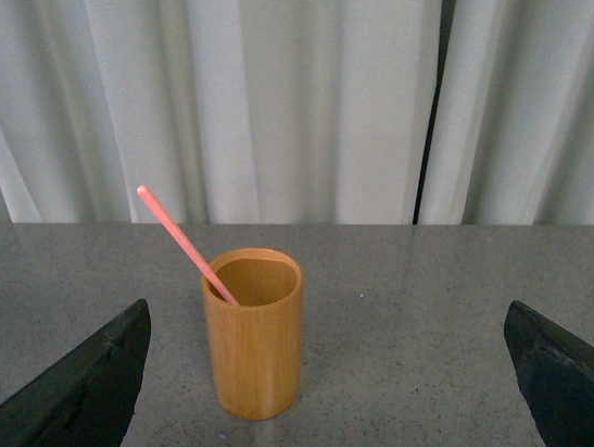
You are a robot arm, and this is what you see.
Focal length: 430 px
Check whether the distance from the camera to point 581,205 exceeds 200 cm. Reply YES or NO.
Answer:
NO.
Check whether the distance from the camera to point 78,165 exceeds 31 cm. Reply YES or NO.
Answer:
YES.
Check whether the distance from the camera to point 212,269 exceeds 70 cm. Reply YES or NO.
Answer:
NO.
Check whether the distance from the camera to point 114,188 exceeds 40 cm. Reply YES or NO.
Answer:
YES.
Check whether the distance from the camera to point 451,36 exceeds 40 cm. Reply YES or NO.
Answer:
YES.
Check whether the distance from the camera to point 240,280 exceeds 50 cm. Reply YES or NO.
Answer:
NO.
